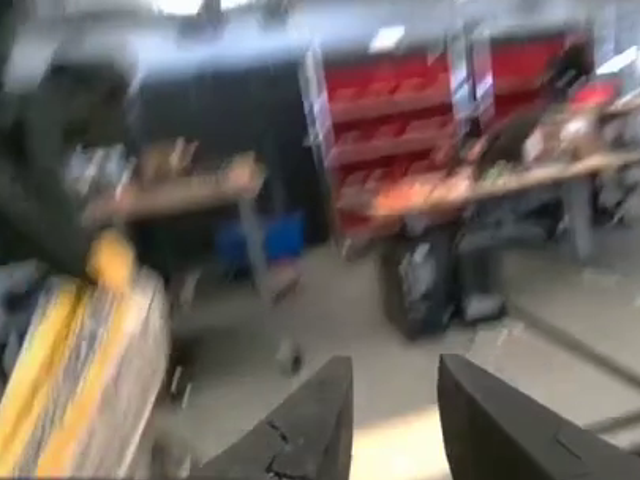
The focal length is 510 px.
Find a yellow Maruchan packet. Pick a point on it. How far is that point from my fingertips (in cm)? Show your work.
Where the fingertips would meet: at (392, 375), depth ≈ 10.9 cm
Yellow Maruchan packet: at (90, 368), depth ≈ 19.2 cm
Forward = object depth - fingertip depth = 19.2 - 10.9 = 8.3 cm
Right of the fingertips ≈ -10.6 cm
Down from the fingertips ≈ 1.2 cm
Straight-line distance = sqrt(forward^2 + right^2 + down^2) = sqrt(8.3^2 + (-10.6)^2 + 1.2^2) = 13.5 cm
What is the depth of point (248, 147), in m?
3.871
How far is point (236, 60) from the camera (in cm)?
373.4
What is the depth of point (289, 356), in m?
2.584
